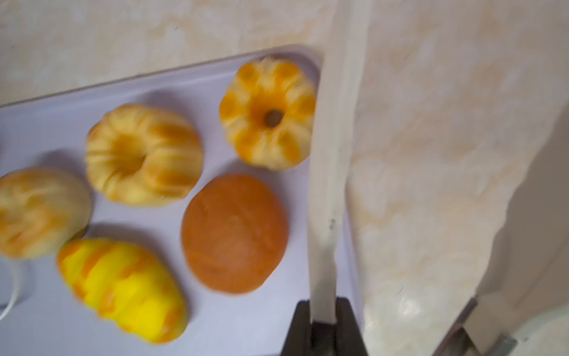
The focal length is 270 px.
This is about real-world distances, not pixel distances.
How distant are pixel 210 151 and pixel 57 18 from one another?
0.221 meters

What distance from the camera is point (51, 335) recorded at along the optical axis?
0.294m

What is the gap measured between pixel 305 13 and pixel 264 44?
50 mm

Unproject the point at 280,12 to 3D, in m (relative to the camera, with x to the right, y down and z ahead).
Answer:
(-0.002, -0.157, 0.265)

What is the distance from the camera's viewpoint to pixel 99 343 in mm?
285

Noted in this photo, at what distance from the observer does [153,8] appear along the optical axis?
291mm

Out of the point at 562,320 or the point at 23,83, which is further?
the point at 23,83

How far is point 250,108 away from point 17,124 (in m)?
0.262

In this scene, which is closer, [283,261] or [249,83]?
[249,83]

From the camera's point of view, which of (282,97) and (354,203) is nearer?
(282,97)

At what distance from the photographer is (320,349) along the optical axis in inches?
2.82

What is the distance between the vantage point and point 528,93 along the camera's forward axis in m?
0.218

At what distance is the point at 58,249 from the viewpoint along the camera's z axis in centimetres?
27.1

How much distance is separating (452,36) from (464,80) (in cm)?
4.2

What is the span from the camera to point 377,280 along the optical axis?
0.239m

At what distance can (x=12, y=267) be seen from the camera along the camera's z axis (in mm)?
306

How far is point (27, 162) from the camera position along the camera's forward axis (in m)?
0.307

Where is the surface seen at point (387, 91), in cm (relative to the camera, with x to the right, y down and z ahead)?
(10.0, -7.8, 24.3)

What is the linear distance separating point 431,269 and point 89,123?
0.362 metres

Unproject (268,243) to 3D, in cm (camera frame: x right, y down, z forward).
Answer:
(-1.1, 4.8, 21.5)

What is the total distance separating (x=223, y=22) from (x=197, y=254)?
213 millimetres
